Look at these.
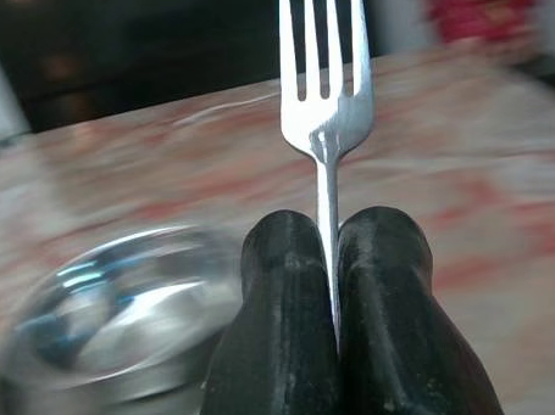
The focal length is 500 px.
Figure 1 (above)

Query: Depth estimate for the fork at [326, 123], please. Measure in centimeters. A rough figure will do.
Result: About 12 cm.
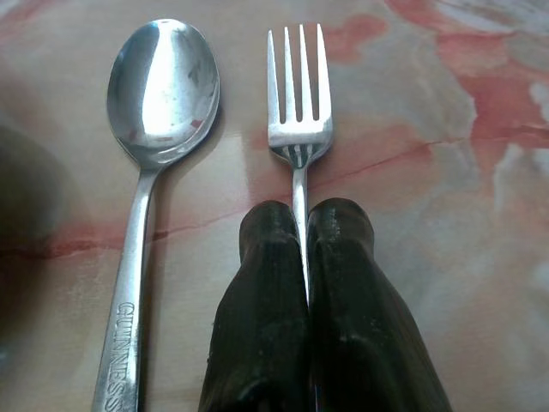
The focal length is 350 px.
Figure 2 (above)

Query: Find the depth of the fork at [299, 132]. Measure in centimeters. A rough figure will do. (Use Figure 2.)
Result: About 12 cm.
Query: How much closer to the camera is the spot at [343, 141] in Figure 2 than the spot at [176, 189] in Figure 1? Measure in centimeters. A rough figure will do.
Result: 43 cm.
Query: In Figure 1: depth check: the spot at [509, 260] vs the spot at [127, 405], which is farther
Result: The spot at [509, 260].
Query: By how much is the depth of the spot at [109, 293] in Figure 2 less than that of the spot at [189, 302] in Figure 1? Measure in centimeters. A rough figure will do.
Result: 23 cm.
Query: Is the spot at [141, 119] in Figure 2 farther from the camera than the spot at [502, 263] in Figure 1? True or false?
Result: False.
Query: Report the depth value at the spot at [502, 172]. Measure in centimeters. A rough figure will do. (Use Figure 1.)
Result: About 42 cm.
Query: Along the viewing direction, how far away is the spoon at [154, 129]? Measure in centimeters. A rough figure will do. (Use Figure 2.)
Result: About 12 cm.
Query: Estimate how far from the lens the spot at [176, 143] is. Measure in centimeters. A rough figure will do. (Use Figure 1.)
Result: About 73 cm.
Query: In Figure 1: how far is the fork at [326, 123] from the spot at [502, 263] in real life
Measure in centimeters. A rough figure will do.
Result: About 24 cm.
